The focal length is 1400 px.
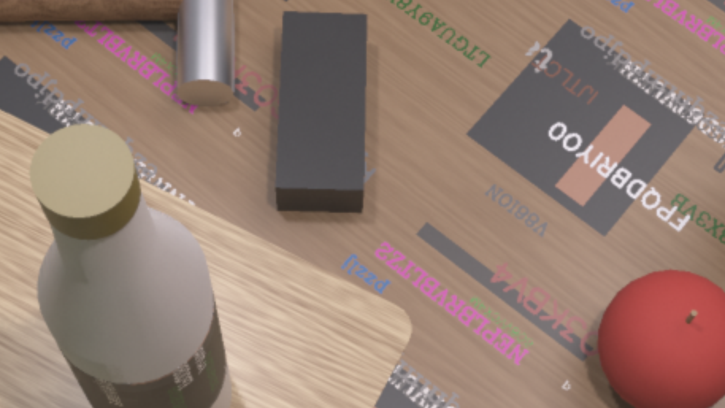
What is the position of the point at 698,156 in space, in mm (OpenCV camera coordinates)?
(164, -23, 678)

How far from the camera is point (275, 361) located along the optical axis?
629mm

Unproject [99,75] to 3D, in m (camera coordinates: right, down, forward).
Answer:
(-0.127, -0.062, 0.686)

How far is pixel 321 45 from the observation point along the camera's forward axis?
0.666 m

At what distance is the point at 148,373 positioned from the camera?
19.59 inches

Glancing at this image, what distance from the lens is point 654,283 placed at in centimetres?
59.4

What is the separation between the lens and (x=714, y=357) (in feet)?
1.897

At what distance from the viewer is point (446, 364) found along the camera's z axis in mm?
631

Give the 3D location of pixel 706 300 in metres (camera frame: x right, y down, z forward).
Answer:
(0.145, 0.041, 0.586)

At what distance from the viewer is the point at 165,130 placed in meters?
0.675

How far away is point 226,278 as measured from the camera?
64.4 cm

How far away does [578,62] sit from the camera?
697 millimetres
